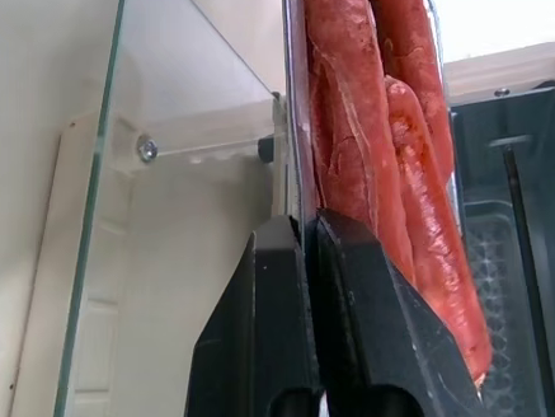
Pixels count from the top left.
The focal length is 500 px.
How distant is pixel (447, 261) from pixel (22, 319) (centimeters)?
12.8
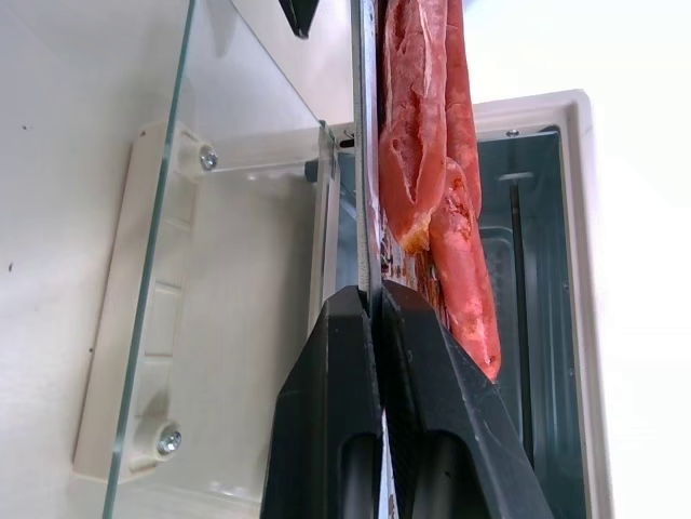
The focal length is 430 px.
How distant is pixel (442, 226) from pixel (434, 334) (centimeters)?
5.3
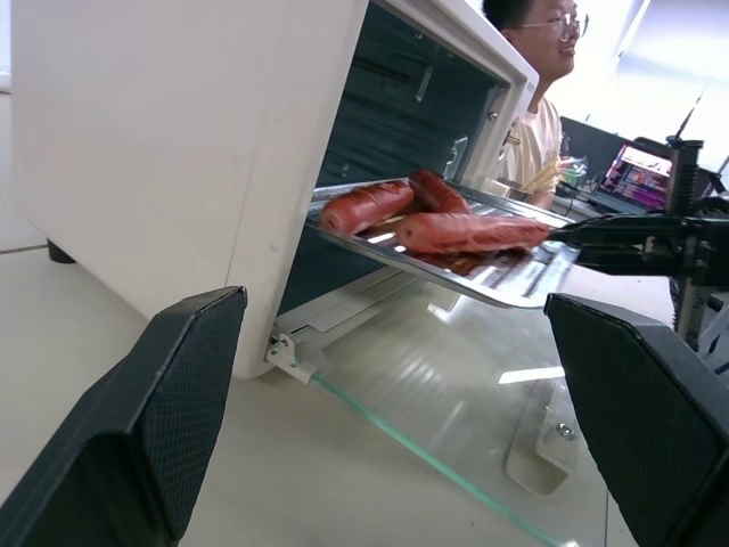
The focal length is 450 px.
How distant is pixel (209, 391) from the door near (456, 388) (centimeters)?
22.5
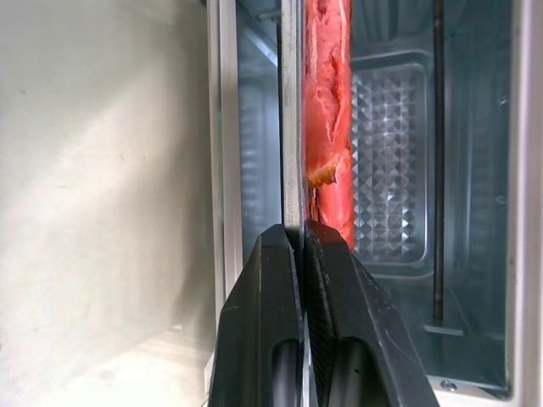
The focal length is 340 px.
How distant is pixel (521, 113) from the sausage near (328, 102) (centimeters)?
10.5
